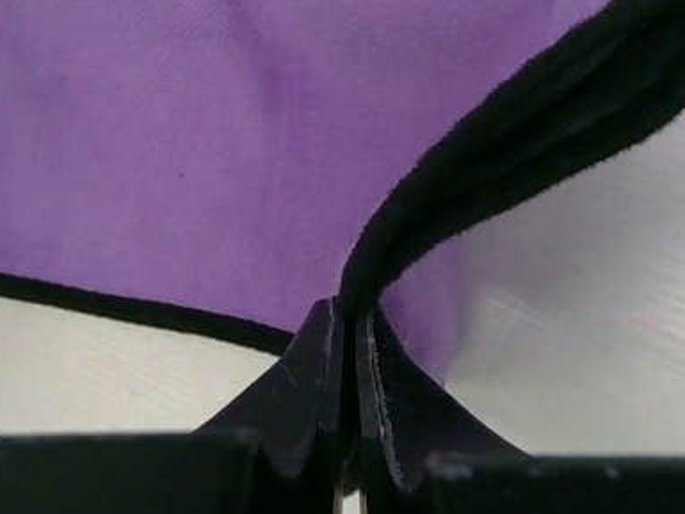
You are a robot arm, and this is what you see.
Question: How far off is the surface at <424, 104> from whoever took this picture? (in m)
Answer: Depth: 0.217 metres.

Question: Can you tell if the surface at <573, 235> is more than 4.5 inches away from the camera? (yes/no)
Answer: yes

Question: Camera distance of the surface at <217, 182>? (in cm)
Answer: That's 24.9 centimetres.

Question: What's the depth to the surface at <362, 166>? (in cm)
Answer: About 22.9 centimetres from the camera.

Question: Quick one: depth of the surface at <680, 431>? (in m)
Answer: I'd say 0.216 metres.

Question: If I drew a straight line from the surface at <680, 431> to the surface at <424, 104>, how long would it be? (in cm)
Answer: Around 12.9 centimetres, point to point.

